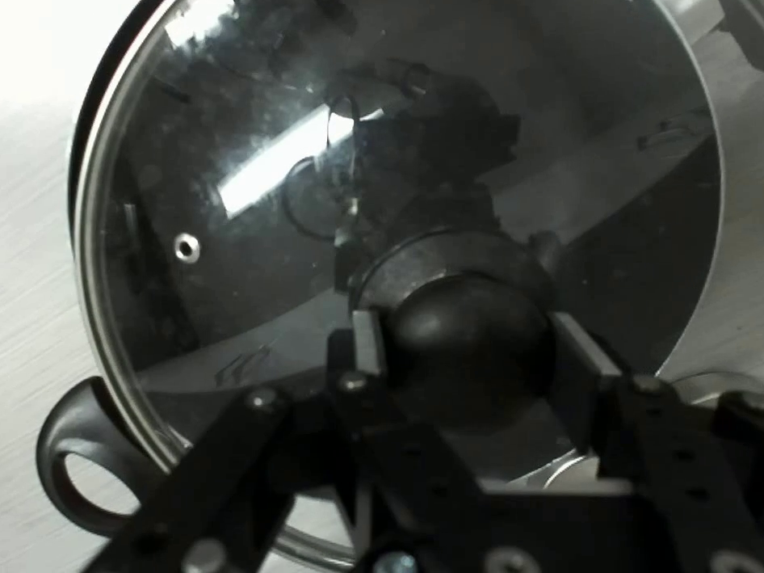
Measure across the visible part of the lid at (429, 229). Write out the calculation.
Real span ~ 22.6 cm
Endpoints: (74, 229), (719, 229)
Span in pixels = 719 - 74 = 645 px
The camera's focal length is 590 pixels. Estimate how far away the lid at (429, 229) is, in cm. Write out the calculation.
Distance = focal length * real span / span in pixels = 590 * 22.6 / 645 = 20.7 cm
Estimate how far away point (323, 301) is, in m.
0.215
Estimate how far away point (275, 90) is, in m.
0.191
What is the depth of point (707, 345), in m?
0.361
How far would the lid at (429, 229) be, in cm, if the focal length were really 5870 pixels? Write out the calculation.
Distance = focal length * real span / span in pixels = 5870 * 22.6 / 645 = 205.7 cm
